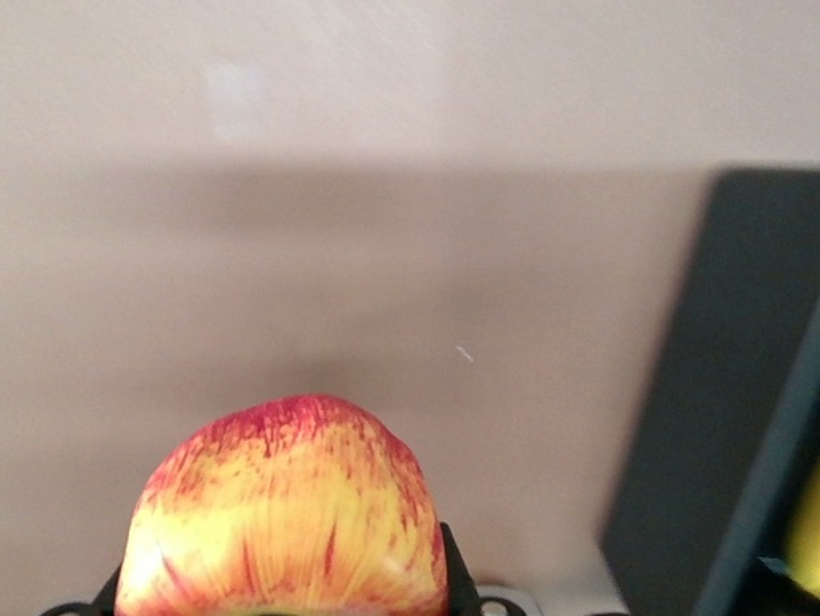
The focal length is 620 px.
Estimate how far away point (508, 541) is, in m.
0.35
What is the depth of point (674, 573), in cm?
27.7
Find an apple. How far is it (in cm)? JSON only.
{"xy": [286, 562], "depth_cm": 10.5}
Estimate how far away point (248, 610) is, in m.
0.11
